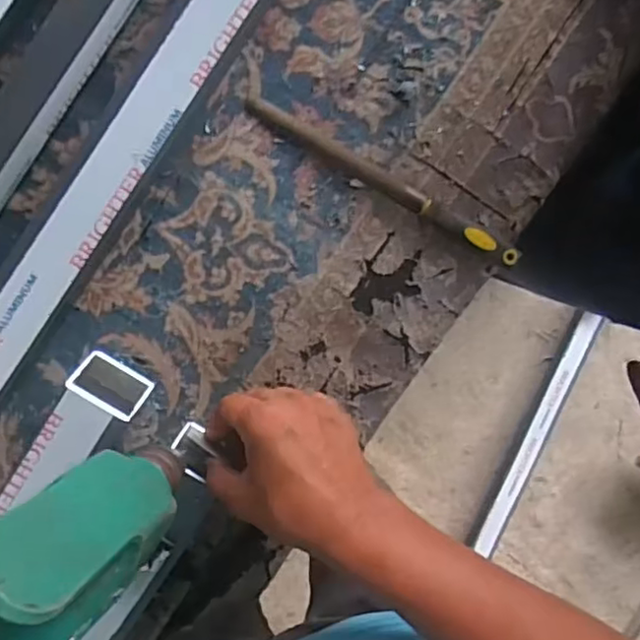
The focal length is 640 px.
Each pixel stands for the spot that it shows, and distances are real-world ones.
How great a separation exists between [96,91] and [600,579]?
137.2 centimetres

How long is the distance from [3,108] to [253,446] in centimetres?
27.5

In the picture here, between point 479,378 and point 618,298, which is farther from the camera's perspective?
point 479,378

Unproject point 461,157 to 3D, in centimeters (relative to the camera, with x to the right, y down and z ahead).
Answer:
(10.8, -12.5, 48.9)

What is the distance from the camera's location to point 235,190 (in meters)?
0.481

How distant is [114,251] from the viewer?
47.6cm

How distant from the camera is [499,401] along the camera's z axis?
131.6 cm

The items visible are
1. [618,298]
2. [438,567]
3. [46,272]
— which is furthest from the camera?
[618,298]

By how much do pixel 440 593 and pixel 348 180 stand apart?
0.291 meters

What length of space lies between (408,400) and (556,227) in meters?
0.788

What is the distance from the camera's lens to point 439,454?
131.8 cm

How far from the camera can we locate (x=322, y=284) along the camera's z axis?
0.490 m

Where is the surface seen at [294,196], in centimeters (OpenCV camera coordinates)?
(-1.9, -9.4, 48.5)

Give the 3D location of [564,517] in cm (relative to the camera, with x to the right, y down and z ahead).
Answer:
(51.8, 41.8, 135.4)

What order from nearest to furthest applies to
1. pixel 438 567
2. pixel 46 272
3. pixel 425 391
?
pixel 438 567 < pixel 46 272 < pixel 425 391

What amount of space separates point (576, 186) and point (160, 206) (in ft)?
1.123

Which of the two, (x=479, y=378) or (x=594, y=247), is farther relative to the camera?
(x=479, y=378)

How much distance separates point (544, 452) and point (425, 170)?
3.380 ft

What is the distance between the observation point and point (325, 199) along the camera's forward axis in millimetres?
486

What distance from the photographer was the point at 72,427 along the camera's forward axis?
0.459 meters

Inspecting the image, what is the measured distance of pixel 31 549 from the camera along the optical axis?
0.827ft

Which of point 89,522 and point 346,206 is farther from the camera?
point 346,206

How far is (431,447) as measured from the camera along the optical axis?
1.316 m
